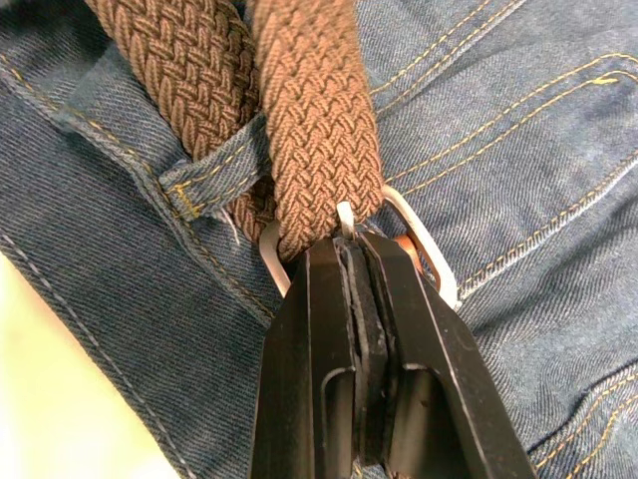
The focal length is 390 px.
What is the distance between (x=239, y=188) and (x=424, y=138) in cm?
6.7

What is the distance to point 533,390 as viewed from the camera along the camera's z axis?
4.66 inches

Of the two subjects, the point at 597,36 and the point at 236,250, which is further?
the point at 597,36

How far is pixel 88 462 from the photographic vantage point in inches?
3.94

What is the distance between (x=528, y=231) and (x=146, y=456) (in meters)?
0.13

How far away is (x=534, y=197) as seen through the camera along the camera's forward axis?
13.2 cm

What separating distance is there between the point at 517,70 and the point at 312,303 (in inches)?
5.08

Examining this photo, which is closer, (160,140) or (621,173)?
(160,140)

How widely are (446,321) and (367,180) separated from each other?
0.145 ft

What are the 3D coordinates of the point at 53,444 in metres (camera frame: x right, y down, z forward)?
(-0.070, 0.054, 0.100)

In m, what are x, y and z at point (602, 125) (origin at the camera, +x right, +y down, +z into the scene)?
(0.107, -0.042, 0.147)

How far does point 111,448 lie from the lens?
101mm

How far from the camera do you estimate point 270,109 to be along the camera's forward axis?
0.09m

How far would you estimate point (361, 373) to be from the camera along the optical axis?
6.2 cm

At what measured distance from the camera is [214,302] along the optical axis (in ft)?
0.35

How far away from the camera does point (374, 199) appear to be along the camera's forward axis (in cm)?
10.1

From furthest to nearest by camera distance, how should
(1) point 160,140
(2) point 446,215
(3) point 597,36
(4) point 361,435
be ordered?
(3) point 597,36
(2) point 446,215
(1) point 160,140
(4) point 361,435

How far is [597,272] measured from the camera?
0.425 feet

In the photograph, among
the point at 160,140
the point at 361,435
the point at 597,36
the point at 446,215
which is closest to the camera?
the point at 361,435

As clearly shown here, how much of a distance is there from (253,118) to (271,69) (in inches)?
0.45

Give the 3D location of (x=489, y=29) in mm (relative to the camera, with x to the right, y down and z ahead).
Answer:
(65, -80, 150)

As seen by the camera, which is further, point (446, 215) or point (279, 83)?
point (446, 215)
